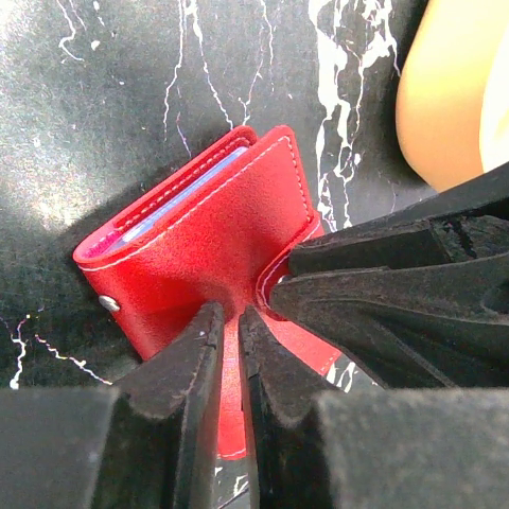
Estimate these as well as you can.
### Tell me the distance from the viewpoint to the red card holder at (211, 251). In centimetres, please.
14.0 centimetres

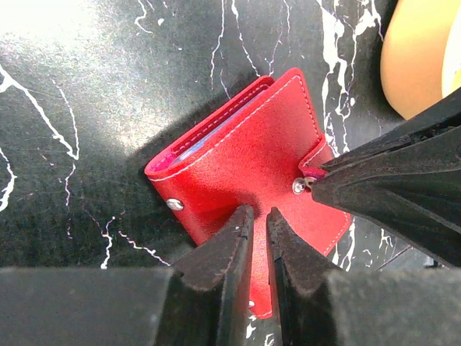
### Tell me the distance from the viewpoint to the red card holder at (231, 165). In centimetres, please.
13.6 centimetres

